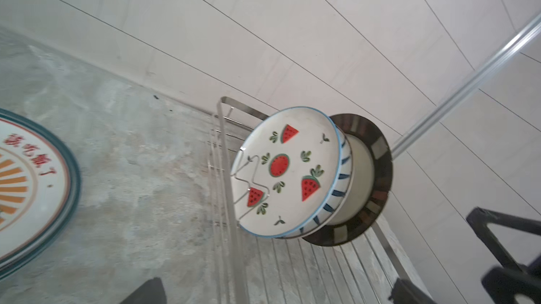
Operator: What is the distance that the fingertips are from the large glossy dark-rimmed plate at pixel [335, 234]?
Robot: 31.3 centimeters from the fingertips.
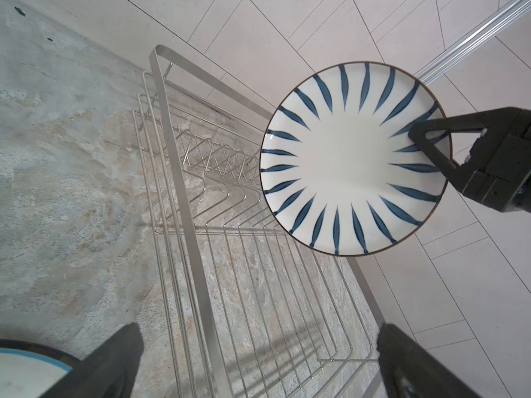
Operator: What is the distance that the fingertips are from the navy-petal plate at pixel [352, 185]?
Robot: 22.4 centimeters from the fingertips.
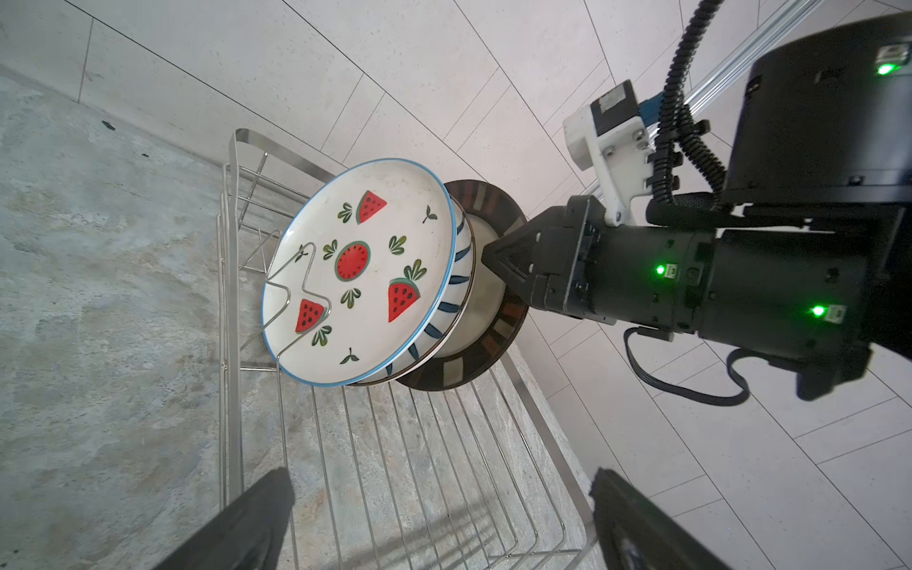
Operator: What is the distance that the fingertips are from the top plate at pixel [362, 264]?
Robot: 22.6 centimeters from the fingertips.
